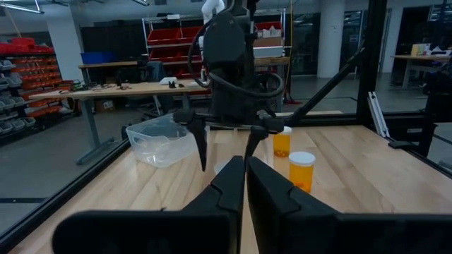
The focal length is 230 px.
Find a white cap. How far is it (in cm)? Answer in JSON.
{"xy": [300, 158], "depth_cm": 40.5}
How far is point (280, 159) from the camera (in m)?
0.549
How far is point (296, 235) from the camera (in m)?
0.051
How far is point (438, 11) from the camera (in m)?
4.321
